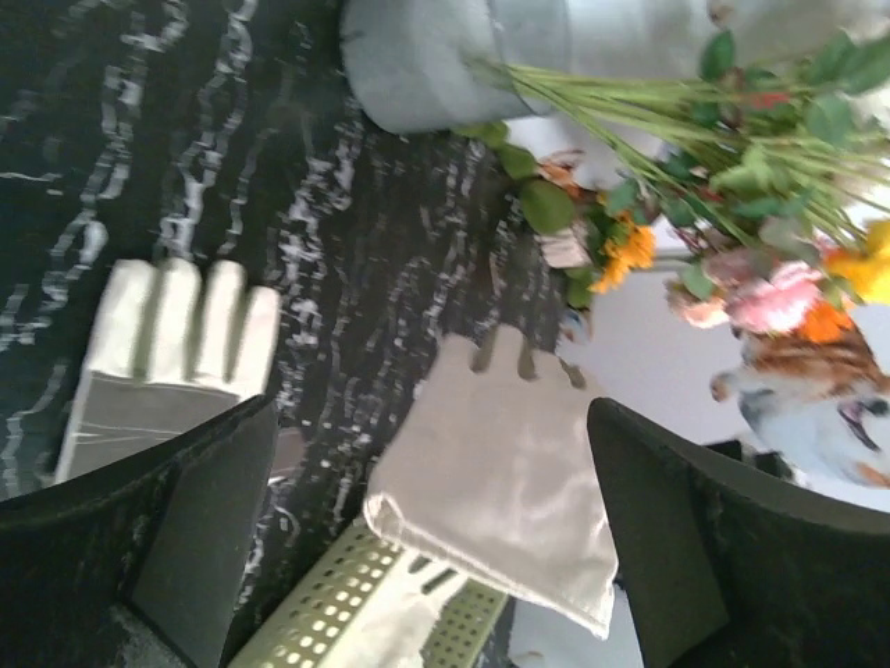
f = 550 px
Annotating this image, I draw a line starting at the gripper and ending at the white glove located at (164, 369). Does it head left or right? Answer: left
Which word, left or right, makes 'the white glove is not to the ___ of the gripper' true from the camera's view? Answer: right
